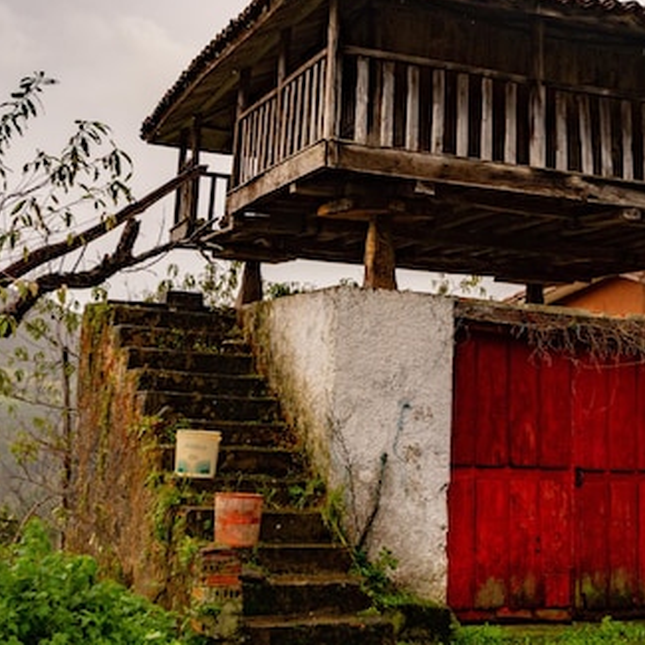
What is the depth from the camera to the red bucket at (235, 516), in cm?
620.7
